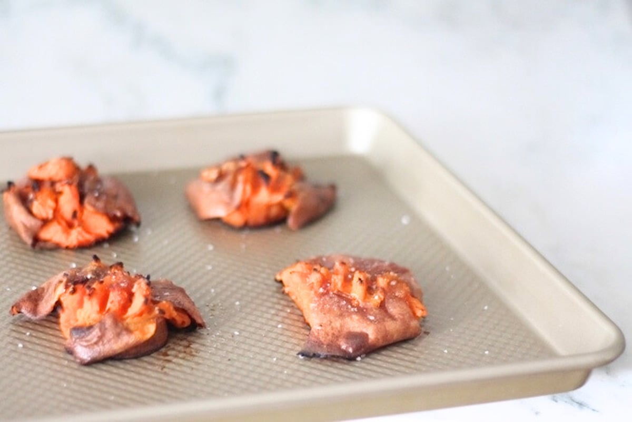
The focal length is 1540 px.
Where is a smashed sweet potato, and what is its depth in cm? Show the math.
Pixel: (111, 311)
Opposite edges: (15, 303), (202, 320)
Span in pixels = √((202 − 15)² + (320 − 303)²) = 188 px
True span ≈ 9.0 cm
Distance = focal length × true span / span in pixels = 1540 × 9.0 / 188 = 73.7 cm
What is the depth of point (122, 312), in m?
0.73
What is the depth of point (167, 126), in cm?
94.0
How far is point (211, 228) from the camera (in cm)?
86.8
